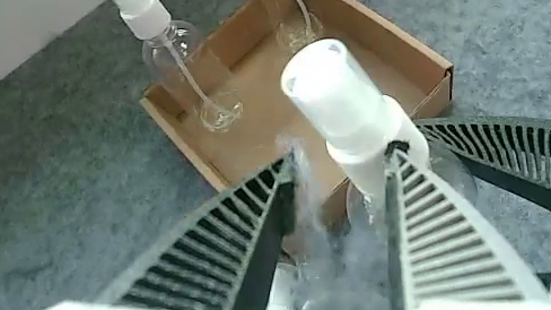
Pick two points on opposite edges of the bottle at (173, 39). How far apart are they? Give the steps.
True size ~ 3.7 cm
Edge pixels: (147, 65), (190, 24)
Size in pixels = sqrt((190 - 147)**2 + (65 - 24)**2) = 59 px
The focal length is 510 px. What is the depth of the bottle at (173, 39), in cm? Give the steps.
Distance = focal length * true size / size in pixels = 510 * 3.7 / 59 = 32.0 cm
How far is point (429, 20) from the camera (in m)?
0.381
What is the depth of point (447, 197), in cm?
10.5
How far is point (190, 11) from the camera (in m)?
0.447
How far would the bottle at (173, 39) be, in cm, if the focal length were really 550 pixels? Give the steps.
Distance = focal length * true size / size in pixels = 550 * 3.7 / 59 = 34.5 cm
